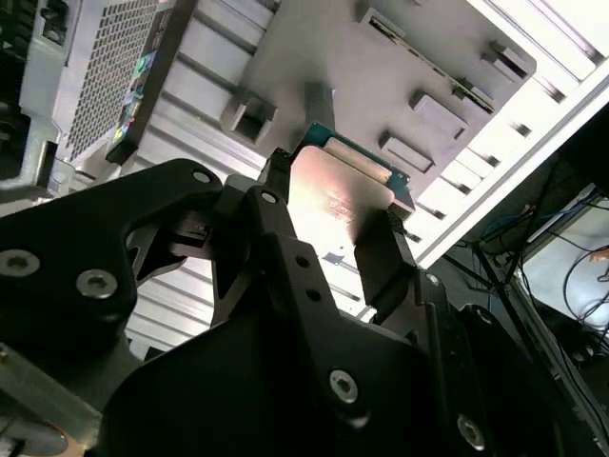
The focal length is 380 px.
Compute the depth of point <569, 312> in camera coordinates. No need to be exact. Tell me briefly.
The range from the camera to point <569, 312> is 1509mm.
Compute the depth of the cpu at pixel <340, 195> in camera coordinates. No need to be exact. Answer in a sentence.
The range from the camera to the cpu at pixel <340, 195> is 146mm.
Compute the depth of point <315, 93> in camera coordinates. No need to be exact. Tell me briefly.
The range from the camera to point <315, 93> is 342mm.
